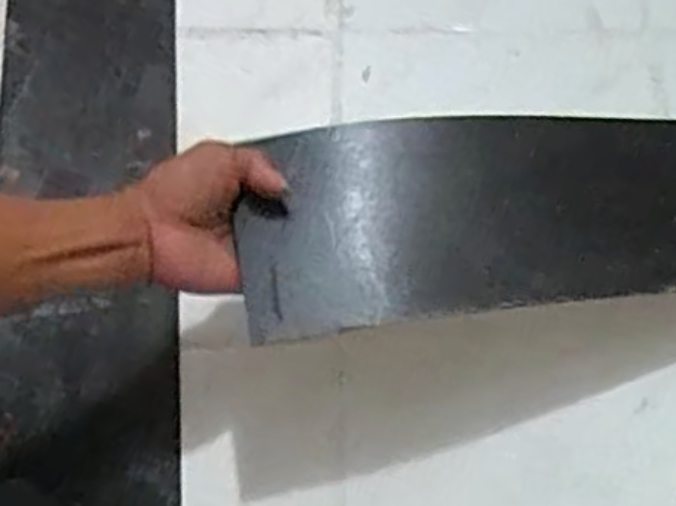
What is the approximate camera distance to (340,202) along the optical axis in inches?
24.03

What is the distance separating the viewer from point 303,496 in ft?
2.197

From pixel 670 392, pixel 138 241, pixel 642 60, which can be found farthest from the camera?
pixel 642 60

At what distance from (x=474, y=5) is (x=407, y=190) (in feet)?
0.921

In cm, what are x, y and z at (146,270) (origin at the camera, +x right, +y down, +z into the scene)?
(-11.7, 1.1, 56.3)

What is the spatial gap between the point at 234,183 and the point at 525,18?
35.4 cm

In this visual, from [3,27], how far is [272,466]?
18.96 inches

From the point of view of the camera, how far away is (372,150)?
62.5 cm

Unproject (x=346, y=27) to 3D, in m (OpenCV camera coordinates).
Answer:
(0.010, -0.212, 0.828)

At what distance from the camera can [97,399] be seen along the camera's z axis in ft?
2.348

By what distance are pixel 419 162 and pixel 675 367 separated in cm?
27.7

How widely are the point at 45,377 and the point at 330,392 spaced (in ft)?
0.728

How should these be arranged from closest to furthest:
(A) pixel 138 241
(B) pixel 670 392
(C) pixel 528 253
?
(A) pixel 138 241 → (C) pixel 528 253 → (B) pixel 670 392

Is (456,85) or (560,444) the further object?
(456,85)

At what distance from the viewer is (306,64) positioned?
820mm

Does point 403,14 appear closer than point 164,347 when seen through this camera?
No

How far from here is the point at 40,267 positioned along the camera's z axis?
0.519 m

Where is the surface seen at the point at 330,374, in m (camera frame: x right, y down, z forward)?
(-0.004, 0.097, 0.708)

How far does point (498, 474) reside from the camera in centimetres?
66.8

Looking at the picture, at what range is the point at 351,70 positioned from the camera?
0.816 meters

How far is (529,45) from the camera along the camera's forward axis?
796mm

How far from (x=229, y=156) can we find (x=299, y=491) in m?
0.258

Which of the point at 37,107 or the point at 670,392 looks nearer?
the point at 670,392
